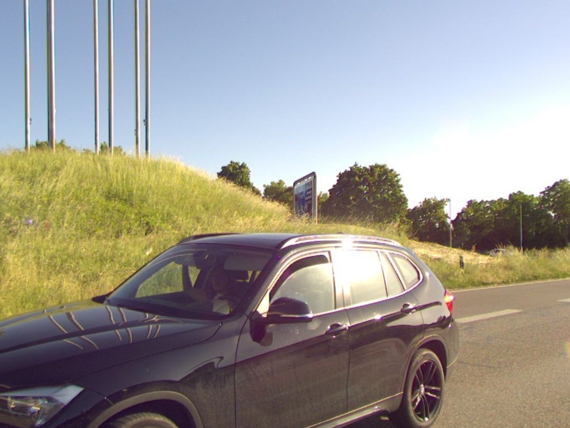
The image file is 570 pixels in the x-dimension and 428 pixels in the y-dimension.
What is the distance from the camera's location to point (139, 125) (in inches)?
1568

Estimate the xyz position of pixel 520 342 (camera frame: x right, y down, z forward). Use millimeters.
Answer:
(3286, 1785, 8557)

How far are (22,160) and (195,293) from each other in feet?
83.5

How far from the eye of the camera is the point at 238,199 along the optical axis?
99.3ft

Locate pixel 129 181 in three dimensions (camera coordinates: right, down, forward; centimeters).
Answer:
(-759, -153, 2650)

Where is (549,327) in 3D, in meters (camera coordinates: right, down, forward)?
(4.42, 1.86, 10.29)

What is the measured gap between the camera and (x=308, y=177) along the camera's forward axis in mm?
60601

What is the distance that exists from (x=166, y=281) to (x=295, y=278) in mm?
1136

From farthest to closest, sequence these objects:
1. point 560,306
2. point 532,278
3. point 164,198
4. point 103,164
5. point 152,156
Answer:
point 152,156 > point 103,164 > point 164,198 > point 532,278 > point 560,306

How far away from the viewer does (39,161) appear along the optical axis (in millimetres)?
26841

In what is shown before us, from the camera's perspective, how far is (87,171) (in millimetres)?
26041

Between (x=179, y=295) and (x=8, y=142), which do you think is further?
(x=8, y=142)

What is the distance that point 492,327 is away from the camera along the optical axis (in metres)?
10.2

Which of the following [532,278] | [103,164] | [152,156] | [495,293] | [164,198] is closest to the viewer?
[495,293]

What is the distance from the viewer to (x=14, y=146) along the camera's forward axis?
98.1ft

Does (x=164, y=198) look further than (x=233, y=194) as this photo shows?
No

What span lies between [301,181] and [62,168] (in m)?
38.9

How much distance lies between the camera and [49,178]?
24537mm

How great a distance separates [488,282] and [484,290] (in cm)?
345

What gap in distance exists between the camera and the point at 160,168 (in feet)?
97.9

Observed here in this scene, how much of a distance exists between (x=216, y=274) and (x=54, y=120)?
3136 cm

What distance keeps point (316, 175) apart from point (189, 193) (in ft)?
103

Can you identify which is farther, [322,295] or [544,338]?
[544,338]
